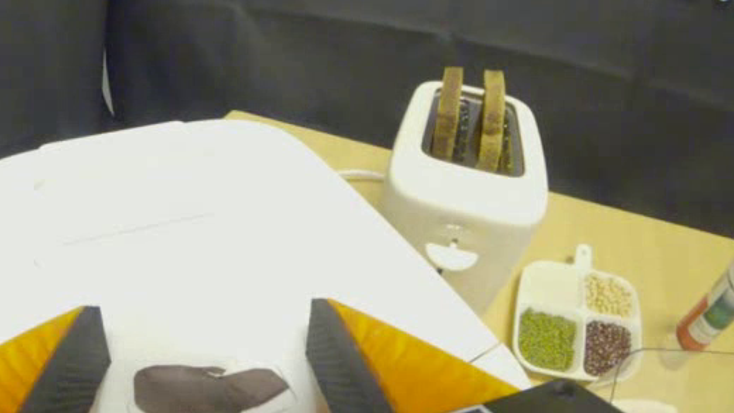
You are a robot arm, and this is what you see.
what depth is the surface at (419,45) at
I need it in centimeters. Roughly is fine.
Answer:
67 cm.
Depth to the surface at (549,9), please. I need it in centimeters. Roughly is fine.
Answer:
60 cm.
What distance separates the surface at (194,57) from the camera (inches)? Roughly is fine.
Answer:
29 in.
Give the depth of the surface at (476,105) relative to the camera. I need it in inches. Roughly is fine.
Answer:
18 in.
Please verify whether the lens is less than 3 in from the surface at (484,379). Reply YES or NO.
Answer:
NO.
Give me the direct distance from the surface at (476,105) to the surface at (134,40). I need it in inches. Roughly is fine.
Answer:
27 in.
